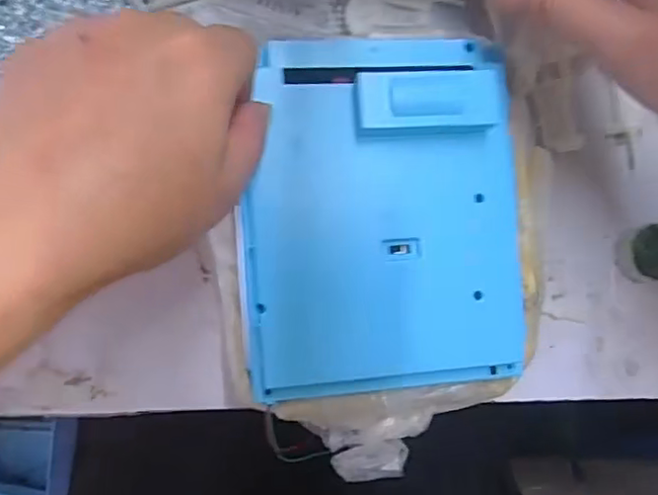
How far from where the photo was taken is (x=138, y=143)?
180mm

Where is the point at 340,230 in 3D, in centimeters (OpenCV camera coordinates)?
(0.5, -0.7, 26.9)

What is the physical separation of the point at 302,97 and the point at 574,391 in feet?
0.749

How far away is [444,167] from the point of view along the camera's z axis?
10.77 inches

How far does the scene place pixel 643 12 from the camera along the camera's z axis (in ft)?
0.675

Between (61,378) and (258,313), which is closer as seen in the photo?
(258,313)

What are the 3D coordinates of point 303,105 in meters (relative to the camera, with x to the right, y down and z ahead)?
(-0.011, -0.062, 0.268)

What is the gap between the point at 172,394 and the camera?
317 millimetres

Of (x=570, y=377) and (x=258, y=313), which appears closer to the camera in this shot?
(x=258, y=313)

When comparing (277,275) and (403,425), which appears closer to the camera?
(277,275)

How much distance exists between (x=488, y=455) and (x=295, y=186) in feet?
0.931

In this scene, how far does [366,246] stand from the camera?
10.66 inches

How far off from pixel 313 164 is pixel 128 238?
4.25 inches

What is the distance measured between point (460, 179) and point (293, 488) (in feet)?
0.743

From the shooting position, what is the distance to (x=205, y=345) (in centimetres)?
31.9

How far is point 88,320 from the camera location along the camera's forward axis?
1.024 feet

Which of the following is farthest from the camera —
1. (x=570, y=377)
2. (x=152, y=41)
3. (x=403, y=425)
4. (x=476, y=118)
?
(x=570, y=377)

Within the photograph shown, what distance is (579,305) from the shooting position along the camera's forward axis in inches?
13.65

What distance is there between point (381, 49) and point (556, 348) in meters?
0.194

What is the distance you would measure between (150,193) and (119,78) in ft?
0.127

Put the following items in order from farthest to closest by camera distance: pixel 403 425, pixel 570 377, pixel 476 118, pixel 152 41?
pixel 570 377, pixel 403 425, pixel 476 118, pixel 152 41

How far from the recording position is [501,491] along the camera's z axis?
0.436 m

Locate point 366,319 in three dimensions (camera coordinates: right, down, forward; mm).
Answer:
(17, 33, 274)
